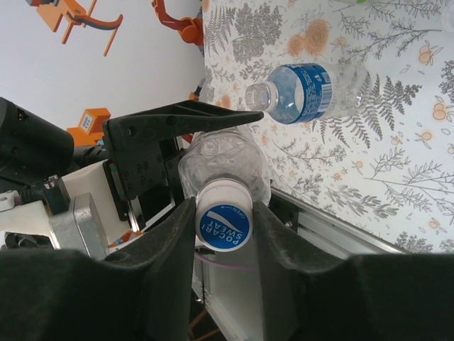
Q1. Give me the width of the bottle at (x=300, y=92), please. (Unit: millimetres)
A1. I'd say 59 millimetres.

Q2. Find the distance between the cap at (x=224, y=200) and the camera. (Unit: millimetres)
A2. 135 millimetres, roughly.

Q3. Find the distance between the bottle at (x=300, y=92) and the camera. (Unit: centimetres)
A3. That's 28.1 centimetres.

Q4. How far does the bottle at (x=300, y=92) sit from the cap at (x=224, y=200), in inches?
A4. I'd say 7.4 inches.

